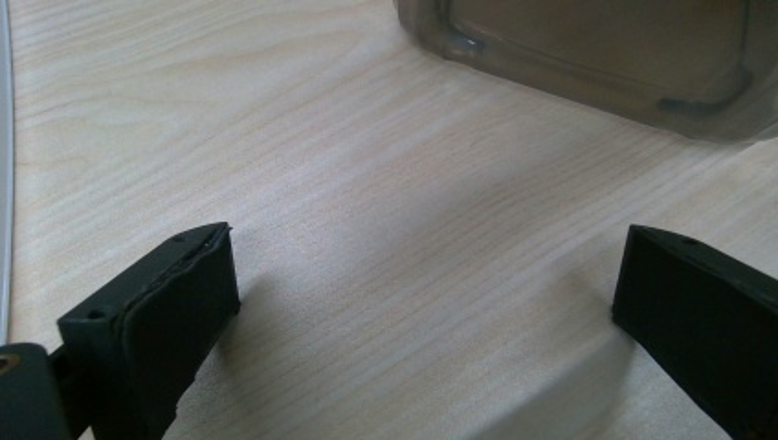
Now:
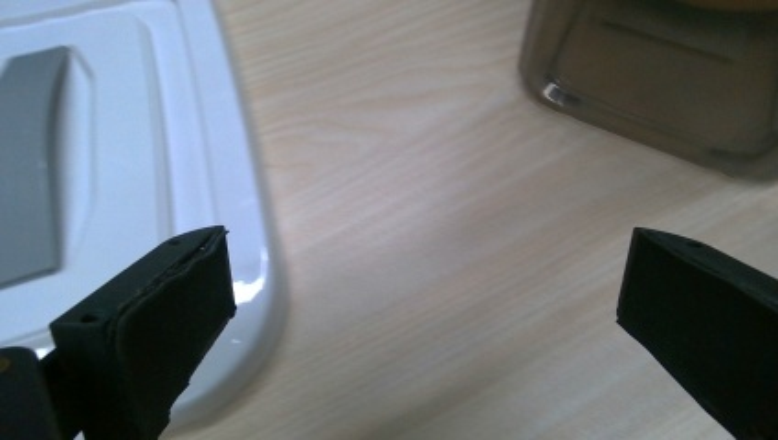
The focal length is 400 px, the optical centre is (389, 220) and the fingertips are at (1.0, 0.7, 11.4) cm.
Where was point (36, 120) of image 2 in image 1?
out of view
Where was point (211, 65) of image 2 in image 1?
out of view
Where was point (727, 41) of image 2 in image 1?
out of view
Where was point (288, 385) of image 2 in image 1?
out of view
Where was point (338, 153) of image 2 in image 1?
[131, 138]
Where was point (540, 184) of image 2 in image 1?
[422, 163]
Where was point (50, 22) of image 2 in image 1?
out of view
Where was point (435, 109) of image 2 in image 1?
[281, 68]
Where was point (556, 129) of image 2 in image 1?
[449, 84]
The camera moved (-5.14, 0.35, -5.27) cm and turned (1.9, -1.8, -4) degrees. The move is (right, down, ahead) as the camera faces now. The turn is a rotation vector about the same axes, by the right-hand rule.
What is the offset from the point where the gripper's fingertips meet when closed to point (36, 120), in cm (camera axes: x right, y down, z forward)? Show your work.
Same point in image 1: out of view, so can't triangulate
Depth by eye ≈ 16.4 cm
Right of the camera ≈ -14.6 cm
Down from the camera ≈ -4.2 cm
From the fingertips = (right, down, depth) - fingertips = (-14.6, -4.2, 16.4) - (1.0, 0.7, 11.4) = (-15.6, -4.9, 5.0) cm
Is that point where the fingertips would close? no
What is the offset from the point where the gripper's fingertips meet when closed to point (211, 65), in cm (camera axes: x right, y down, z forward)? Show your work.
Same point in image 1: out of view, so can't triangulate
Depth by eye ≈ 19.7 cm
Right of the camera = (x - centre x) × depth / focal length = (211 - 389) × 19.7 / 400 = -8.8 cm
Down from the camera = (y - centre y) × depth / focal length = (65 - 220) × 19.7 / 400 = -7.6 cm
From the fingertips = (right, down, depth) - fingertips = (-8.8, -7.6, 19.7) - (1.0, 0.7, 11.4) = (-9.8, -8.3, 8.3) cm
Is that point where the fingertips would close? no
